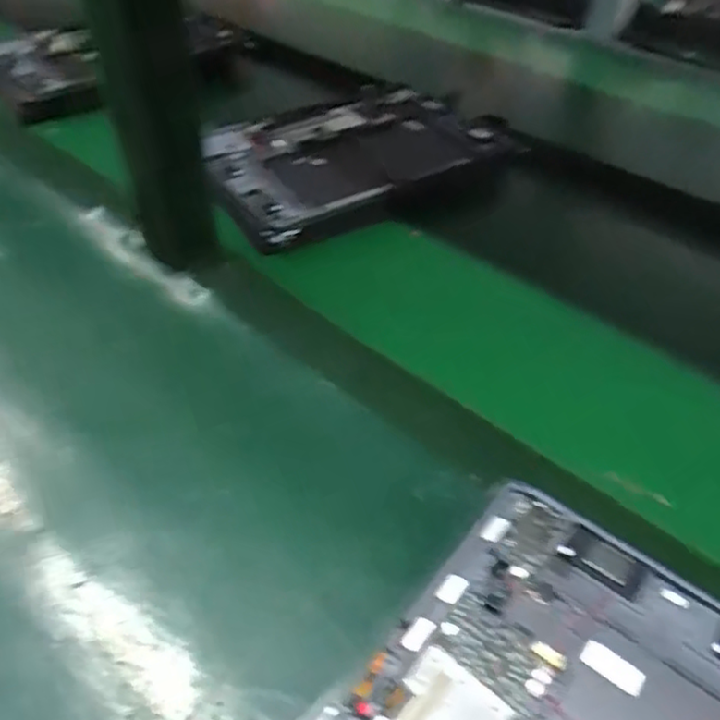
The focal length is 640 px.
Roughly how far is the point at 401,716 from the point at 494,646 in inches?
1.86

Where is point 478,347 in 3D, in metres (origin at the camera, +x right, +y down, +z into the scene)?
(0.099, -0.011, 0.538)

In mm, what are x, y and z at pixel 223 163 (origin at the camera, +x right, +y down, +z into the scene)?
(-116, -167, 544)

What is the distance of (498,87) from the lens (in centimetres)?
120.6

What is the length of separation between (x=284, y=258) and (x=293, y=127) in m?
0.160

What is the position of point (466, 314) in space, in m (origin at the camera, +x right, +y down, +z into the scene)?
(0.089, -0.038, 0.538)

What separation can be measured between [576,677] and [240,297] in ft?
1.001

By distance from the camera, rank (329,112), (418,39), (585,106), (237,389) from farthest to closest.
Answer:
1. (418,39)
2. (585,106)
3. (329,112)
4. (237,389)

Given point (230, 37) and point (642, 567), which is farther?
point (230, 37)

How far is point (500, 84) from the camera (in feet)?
3.947

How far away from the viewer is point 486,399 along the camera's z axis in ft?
1.765

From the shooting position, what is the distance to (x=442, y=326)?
54.9cm

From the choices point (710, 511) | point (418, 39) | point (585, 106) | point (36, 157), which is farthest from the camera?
point (418, 39)

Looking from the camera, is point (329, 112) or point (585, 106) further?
point (585, 106)

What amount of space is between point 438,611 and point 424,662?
0.071 feet

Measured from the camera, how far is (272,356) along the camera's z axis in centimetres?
41.7

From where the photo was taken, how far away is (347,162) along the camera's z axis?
0.556 m

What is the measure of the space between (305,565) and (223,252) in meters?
0.226

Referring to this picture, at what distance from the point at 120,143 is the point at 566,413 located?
22.87 inches

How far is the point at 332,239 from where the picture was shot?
0.516 m

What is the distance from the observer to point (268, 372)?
1.366 feet

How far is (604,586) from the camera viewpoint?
281 millimetres
